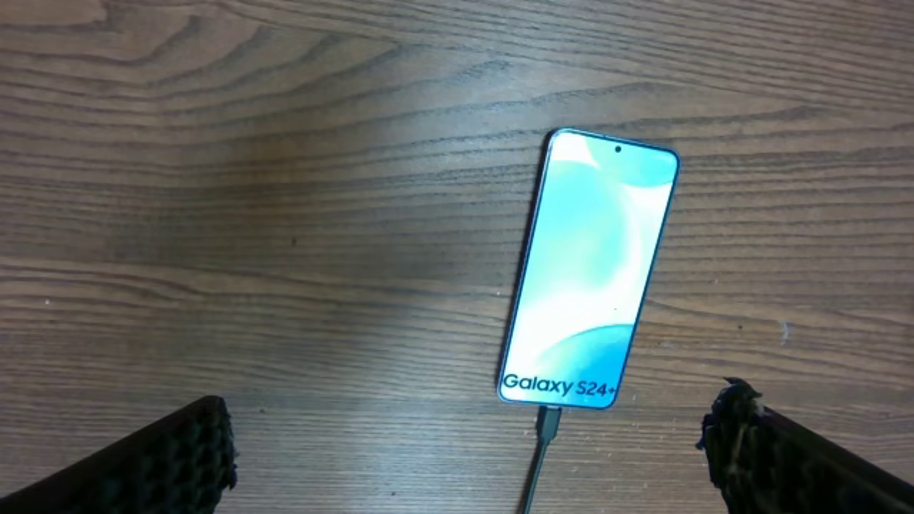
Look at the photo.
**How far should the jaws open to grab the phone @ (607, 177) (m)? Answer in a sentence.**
The width across the phone @ (607, 177) works out to 0.074m.

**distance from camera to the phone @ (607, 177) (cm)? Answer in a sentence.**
The camera sees the phone @ (607, 177) at a depth of 24.7cm.

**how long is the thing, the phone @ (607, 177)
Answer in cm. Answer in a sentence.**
The maximum extent of the phone @ (607, 177) is roughly 15.6cm.

